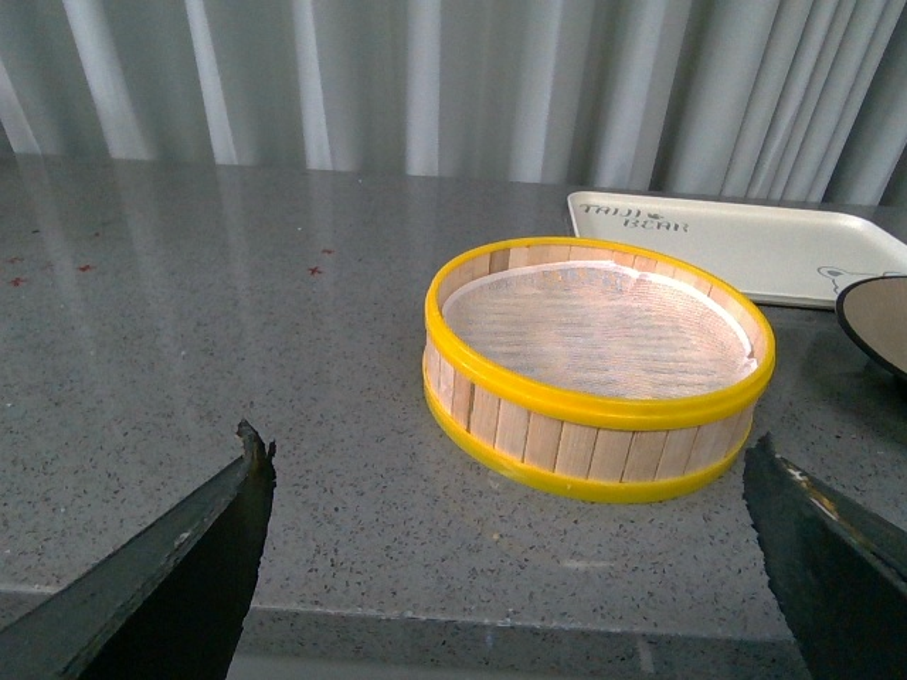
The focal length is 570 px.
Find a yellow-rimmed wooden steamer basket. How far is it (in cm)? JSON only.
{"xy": [625, 438], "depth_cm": 27.7}
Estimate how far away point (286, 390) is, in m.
0.371
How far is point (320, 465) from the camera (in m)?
0.315
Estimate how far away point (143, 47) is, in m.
0.743
